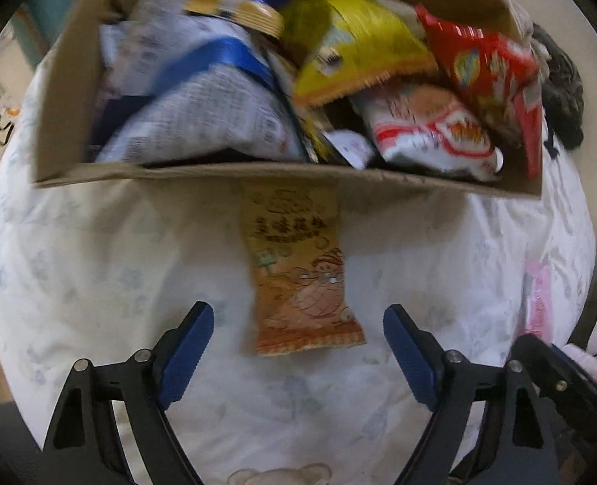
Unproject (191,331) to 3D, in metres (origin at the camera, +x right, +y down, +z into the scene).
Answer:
(-0.044, 0.037, 0.088)

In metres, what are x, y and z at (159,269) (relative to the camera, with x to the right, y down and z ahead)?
(-0.081, 0.016, 0.125)

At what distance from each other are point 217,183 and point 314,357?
121 millimetres

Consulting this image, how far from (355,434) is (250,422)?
7.3 centimetres

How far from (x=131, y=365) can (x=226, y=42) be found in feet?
0.41

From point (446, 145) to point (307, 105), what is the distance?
0.250 ft

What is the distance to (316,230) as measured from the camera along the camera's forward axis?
5.63 inches

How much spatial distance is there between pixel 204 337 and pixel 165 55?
0.417ft

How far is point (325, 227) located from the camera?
145mm

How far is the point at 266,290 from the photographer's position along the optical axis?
0.419 feet

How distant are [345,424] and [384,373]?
4.4 centimetres

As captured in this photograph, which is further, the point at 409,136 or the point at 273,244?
the point at 273,244

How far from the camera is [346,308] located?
0.382 feet

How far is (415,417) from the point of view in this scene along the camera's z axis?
0.14 meters

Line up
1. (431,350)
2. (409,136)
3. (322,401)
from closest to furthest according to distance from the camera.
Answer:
(431,350) < (409,136) < (322,401)

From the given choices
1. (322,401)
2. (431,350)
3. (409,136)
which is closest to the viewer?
(431,350)

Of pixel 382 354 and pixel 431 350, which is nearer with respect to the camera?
pixel 431 350

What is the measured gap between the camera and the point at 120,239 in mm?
121

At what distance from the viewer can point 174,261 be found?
0.13 metres

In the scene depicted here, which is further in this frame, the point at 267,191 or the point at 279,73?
the point at 267,191

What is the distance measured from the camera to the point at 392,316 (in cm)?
10.5

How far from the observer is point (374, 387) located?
0.14 meters

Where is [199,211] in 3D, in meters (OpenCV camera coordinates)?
(-0.059, -0.019, 0.136)
